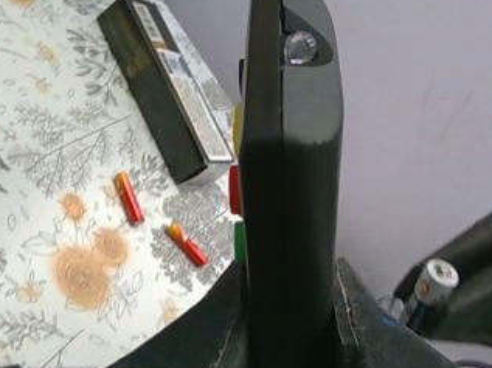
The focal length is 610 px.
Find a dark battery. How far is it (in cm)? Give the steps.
Pixel: (177, 112)
Edge pixels: (137, 103), (193, 75)
Apparent size = sqrt((193 - 137)^2 + (103 - 75)^2) = 63 px
Physical size ≈ 6.0 cm
Distance from the camera = focal length * physical size / apparent size = 610 * 6.0 / 63 = 58.1 cm
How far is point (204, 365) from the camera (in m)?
0.08
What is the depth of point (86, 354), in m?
0.37
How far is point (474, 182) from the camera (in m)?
0.73
